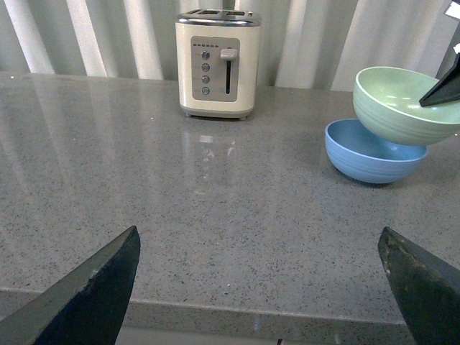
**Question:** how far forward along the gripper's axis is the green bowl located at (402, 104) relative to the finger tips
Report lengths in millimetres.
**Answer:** 335 mm

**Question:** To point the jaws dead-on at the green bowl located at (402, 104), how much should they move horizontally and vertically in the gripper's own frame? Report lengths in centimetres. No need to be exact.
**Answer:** 24 cm right; 5 cm down

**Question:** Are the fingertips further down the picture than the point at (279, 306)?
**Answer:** no

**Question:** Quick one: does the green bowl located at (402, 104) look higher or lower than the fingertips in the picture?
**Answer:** higher

